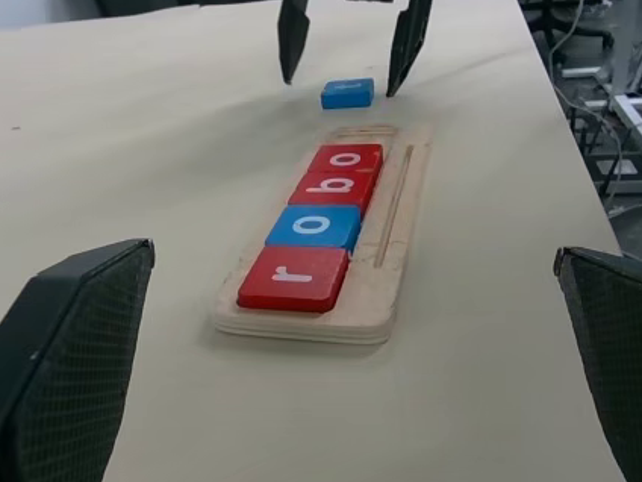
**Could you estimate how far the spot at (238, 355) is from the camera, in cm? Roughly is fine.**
Around 19cm.

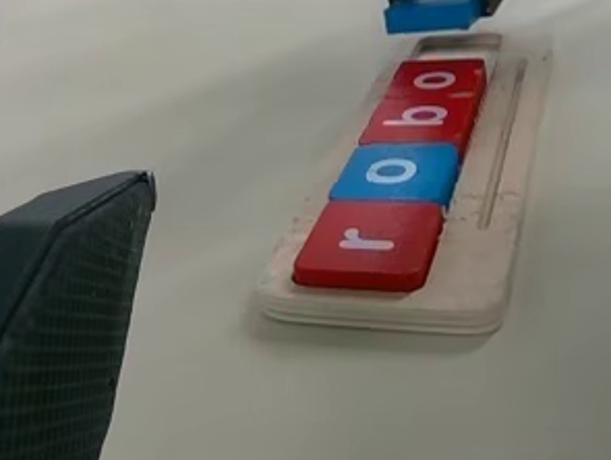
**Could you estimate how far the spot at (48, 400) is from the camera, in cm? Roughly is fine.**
Around 7cm.

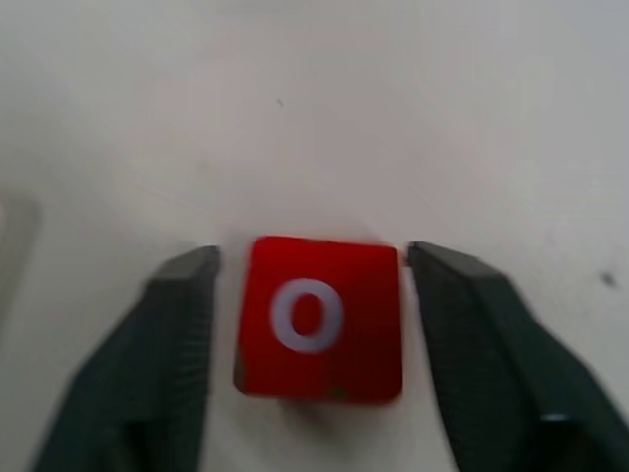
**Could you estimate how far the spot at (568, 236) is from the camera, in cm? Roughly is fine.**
Around 12cm.

